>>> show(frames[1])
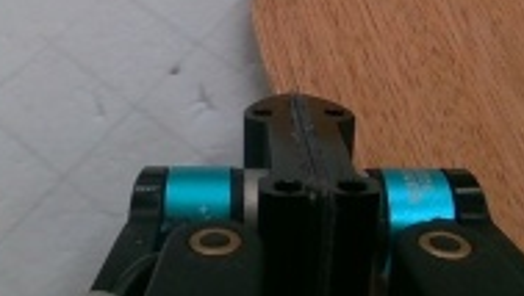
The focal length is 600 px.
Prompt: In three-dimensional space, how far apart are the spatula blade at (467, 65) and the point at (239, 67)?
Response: Approx. 4.4 centimetres

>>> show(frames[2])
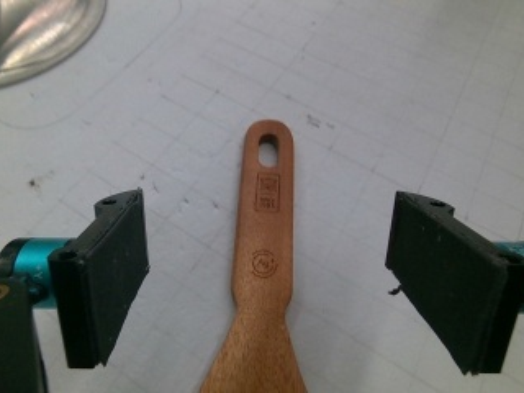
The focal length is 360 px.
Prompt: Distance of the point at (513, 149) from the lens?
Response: Approx. 20.3 centimetres

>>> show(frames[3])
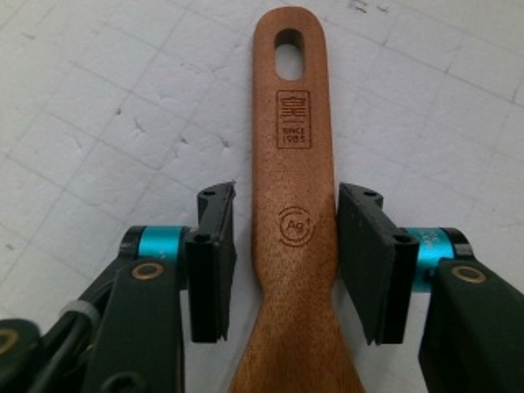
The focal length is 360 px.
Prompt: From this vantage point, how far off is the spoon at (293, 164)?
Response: Approx. 11.0 centimetres

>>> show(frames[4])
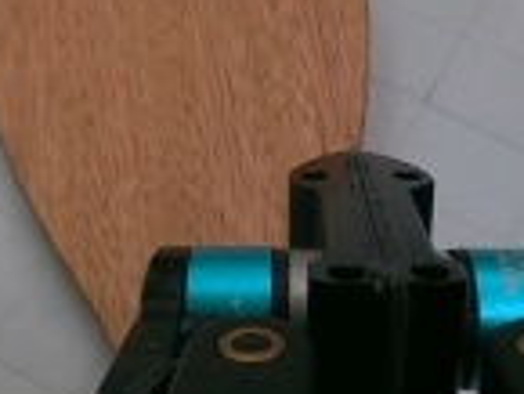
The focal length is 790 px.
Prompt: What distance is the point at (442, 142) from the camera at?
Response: Approx. 14.4 centimetres

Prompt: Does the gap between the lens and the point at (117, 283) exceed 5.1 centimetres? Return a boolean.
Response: True

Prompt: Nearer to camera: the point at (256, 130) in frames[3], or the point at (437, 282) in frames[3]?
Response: The point at (437, 282) in frames[3]

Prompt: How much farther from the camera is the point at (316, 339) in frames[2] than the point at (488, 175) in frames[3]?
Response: 2.6 centimetres

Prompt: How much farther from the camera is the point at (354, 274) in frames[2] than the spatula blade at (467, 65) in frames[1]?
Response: 4.4 centimetres

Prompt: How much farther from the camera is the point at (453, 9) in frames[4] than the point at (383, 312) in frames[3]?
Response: 8.9 centimetres

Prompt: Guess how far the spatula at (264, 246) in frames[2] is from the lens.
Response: Approx. 15.2 centimetres

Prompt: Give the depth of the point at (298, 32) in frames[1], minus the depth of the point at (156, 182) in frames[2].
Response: -5.4 centimetres

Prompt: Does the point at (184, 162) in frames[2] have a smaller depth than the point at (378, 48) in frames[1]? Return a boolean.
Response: False

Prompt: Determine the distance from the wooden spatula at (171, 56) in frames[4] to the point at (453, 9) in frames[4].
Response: Approx. 6.0 centimetres

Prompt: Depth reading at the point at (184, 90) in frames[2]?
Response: Approx. 19.9 centimetres

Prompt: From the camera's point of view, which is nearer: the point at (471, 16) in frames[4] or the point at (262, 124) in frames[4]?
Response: The point at (262, 124) in frames[4]

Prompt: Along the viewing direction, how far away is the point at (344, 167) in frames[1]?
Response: Approx. 7.8 centimetres

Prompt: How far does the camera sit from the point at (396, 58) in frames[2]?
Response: Approx. 22.9 centimetres

